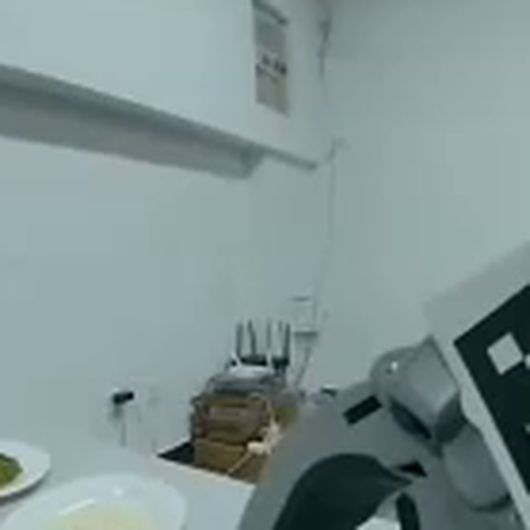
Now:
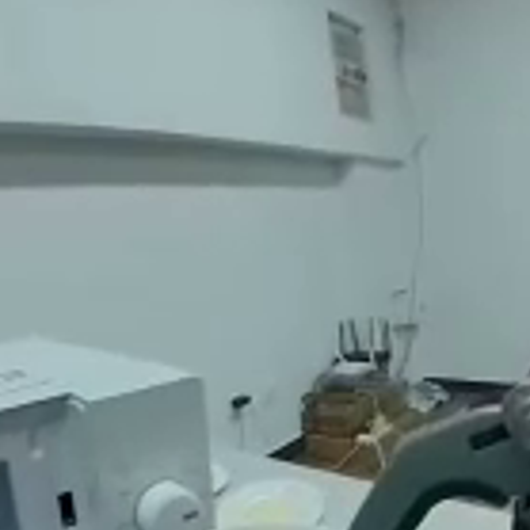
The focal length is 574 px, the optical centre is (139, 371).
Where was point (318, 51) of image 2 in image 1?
[240, 35]
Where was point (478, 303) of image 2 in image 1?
[383, 314]
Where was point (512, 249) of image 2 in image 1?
[422, 262]
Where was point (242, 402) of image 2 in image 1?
[124, 397]
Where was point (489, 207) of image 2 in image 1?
[402, 217]
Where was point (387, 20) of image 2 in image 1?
[313, 18]
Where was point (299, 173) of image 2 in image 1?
[208, 158]
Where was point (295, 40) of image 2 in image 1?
[217, 19]
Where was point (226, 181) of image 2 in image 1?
[125, 150]
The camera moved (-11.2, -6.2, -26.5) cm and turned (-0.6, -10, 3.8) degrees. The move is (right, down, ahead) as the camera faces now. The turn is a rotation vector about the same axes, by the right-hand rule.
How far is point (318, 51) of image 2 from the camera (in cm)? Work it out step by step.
Same point in image 1: (240, 35)
Lens distortion: too large to triangulate
Depth by eye ≈ 253.8 cm
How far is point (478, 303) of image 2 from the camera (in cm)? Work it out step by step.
Same point in image 1: (383, 314)
Lens distortion: too large to triangulate
Depth by eye ≈ 317.8 cm
